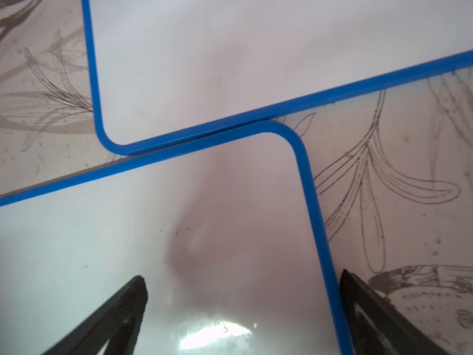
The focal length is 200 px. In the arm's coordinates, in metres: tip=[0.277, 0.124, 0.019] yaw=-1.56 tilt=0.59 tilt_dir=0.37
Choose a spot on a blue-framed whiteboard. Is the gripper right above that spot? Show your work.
Blue-framed whiteboard: pixel (199, 68)
Going straight down, the gripper lands at: (249, 277)
Gap right in the image: about -0.031 m
Gap up in the image: about 0.111 m
Image right, in the arm's axes = (cos(yaw), sin(yaw)) = (cos(-1.56), sin(-1.56)) = (0.011, -1.000)
Image up, in the arm's axes = (-sin(yaw), cos(yaw)) = (1.000, 0.011)
Move = gap right * image right + gap up * image up = -0.031 * (0.011, -1.000) + 0.111 * (1.000, 0.011) = (0.111, 0.032) m
New position = tip + move = (0.277, 0.124) + (0.111, 0.032) = (0.388, 0.156) m
Length of the move = sqrt(0.111^2 + 0.032^2) = 0.116 m
Lined up (within 0.02 m)? 0.116 >= 0.02, so no
